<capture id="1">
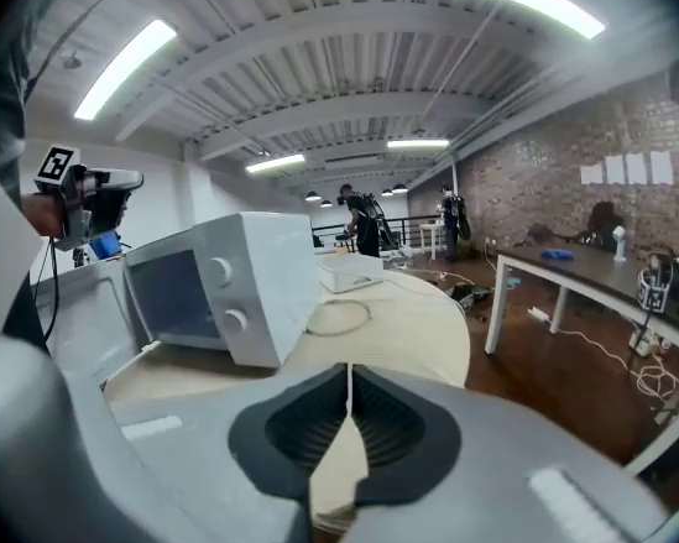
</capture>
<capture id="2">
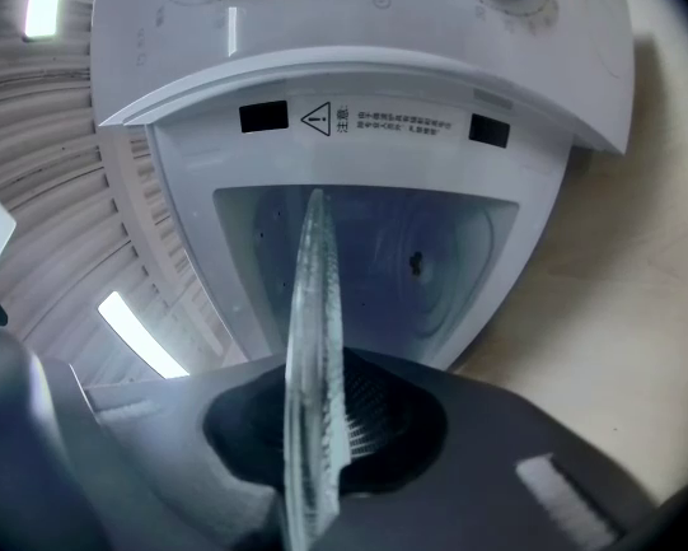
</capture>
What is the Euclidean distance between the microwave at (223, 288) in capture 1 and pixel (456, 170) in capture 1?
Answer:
4.95 metres.
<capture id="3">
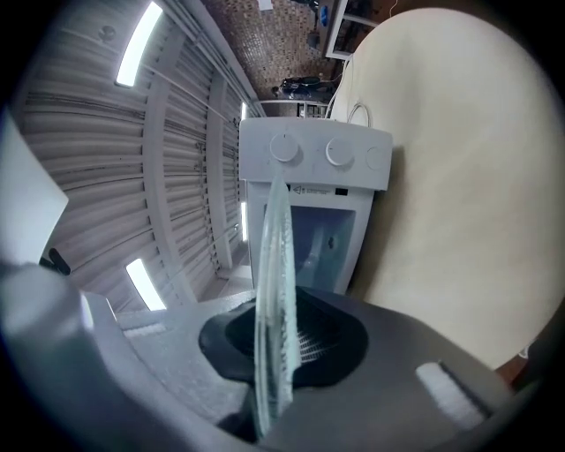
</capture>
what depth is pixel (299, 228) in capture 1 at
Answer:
0.39 metres.
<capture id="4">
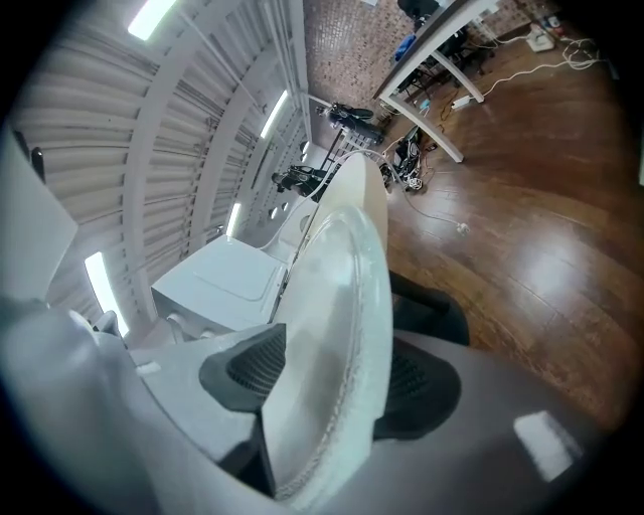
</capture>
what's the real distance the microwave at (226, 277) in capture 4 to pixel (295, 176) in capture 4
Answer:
2.12 metres.
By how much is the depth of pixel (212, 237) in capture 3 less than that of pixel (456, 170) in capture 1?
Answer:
0.60 metres.
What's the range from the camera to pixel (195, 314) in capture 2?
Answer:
1.80 metres.
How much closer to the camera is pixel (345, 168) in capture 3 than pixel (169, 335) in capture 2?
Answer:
1.50 metres.
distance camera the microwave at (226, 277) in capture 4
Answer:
0.29 metres.
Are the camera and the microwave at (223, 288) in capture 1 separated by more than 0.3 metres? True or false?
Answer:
False.
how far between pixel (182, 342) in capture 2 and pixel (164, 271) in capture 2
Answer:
1.07 metres.
